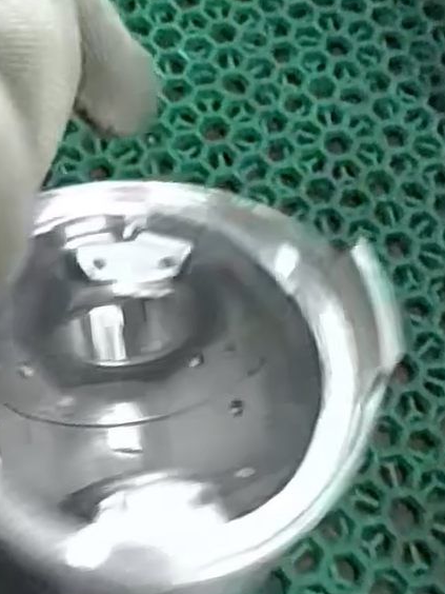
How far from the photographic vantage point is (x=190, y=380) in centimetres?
20.5

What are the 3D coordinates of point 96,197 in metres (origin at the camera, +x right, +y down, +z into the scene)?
(-0.027, -0.021, 0.167)

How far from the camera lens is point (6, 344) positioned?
0.185 m

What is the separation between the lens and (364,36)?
0.294 meters

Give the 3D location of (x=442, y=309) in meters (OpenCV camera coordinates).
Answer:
(0.070, 0.004, 0.253)

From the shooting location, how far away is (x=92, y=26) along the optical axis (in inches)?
6.42

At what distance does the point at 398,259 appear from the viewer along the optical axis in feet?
0.848

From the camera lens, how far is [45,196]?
0.162 meters

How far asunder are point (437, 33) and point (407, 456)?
0.161 metres

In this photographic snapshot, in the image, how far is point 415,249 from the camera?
0.261 m

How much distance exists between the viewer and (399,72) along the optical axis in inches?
11.38

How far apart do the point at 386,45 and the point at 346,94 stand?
2.8 centimetres

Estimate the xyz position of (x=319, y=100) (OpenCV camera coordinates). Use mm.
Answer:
(35, -71, 281)

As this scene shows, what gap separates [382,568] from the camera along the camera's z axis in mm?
221
